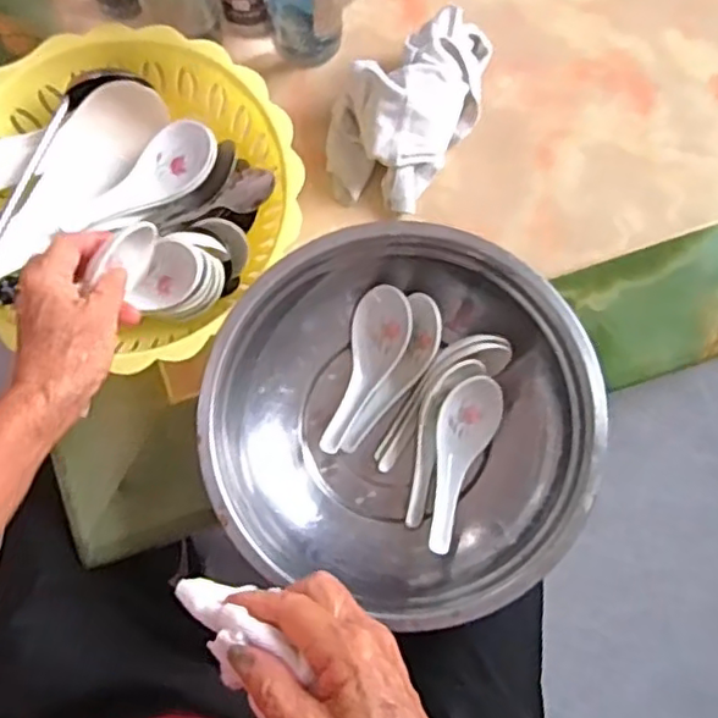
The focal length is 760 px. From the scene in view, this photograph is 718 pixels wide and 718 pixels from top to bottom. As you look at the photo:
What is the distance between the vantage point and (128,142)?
555 millimetres

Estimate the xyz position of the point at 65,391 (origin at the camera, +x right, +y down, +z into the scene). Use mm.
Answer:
(-156, 17, 402)

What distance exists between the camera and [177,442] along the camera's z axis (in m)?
0.58

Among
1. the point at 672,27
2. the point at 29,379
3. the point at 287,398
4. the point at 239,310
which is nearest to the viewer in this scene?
the point at 29,379

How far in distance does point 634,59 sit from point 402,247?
0.26 metres

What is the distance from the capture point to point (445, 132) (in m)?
0.58

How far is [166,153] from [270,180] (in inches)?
3.29

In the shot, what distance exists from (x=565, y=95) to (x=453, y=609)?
402 millimetres

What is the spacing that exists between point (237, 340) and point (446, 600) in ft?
0.71

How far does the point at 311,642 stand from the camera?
1.123 ft

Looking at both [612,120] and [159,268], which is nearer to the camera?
[159,268]

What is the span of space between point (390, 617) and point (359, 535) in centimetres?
7.4

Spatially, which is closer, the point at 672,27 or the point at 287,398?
the point at 287,398

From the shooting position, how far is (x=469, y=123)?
59.1cm

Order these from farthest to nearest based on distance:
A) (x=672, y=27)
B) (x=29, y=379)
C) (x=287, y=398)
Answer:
(x=672, y=27) → (x=287, y=398) → (x=29, y=379)

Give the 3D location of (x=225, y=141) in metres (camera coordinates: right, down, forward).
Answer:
(-0.098, -0.160, 0.557)

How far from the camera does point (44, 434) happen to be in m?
0.40

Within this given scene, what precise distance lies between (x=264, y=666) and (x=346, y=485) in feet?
0.72

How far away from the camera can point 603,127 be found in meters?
0.60

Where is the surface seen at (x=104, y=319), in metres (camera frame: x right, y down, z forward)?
(-0.147, -0.023, 0.437)

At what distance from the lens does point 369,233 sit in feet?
1.70

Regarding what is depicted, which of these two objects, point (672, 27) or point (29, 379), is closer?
point (29, 379)

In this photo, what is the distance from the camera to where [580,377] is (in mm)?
503
